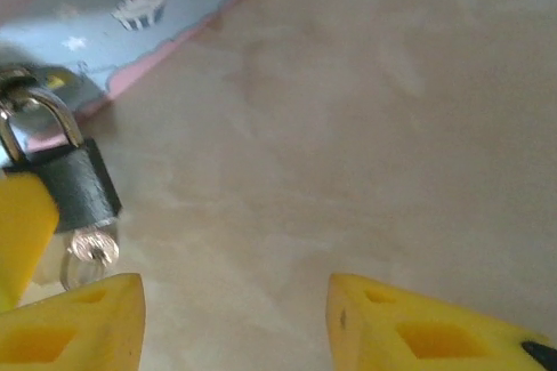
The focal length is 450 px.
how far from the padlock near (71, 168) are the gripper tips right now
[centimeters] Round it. 8 centimeters
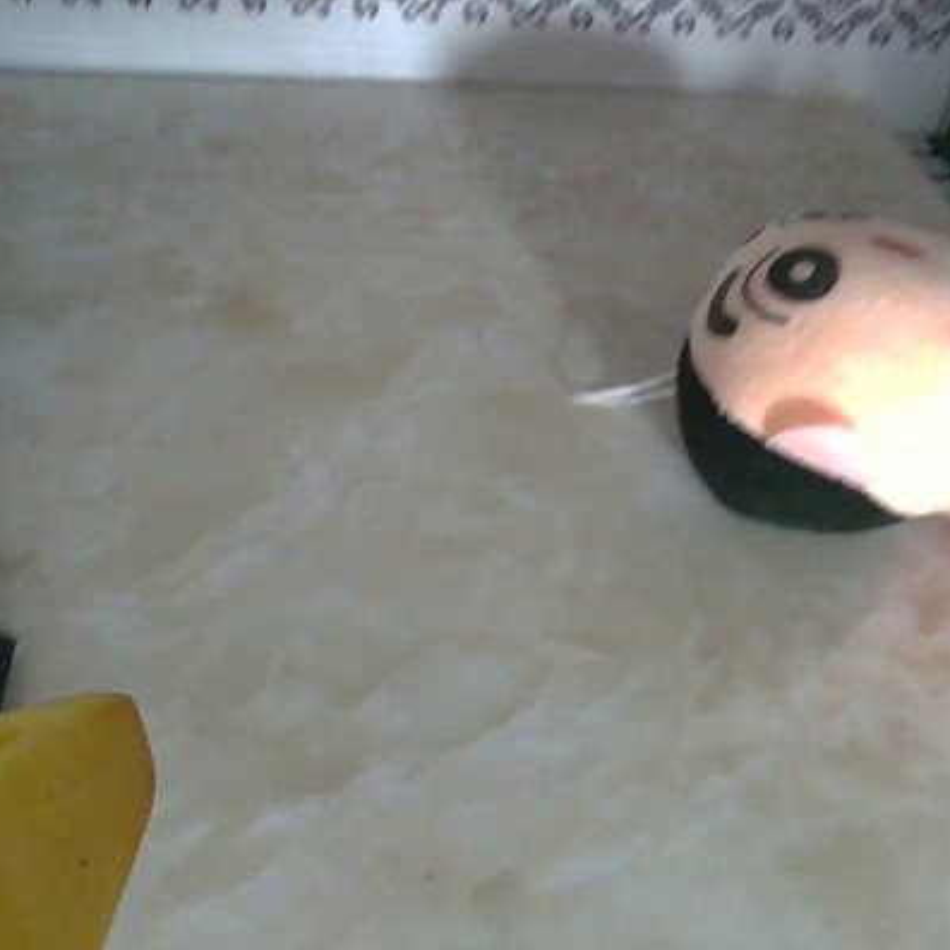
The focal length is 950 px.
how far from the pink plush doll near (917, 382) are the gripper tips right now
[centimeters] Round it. 18 centimeters
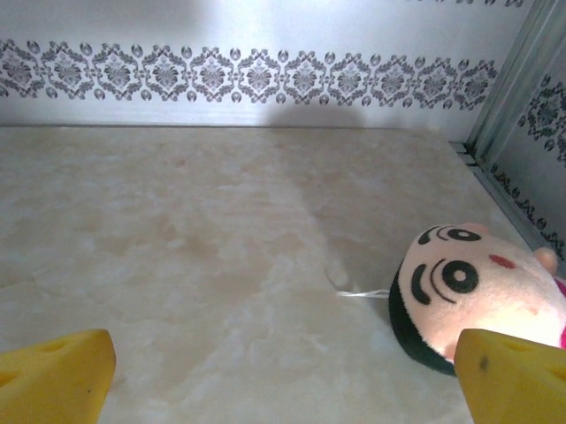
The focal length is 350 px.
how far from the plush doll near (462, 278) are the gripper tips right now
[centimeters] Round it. 16 centimeters
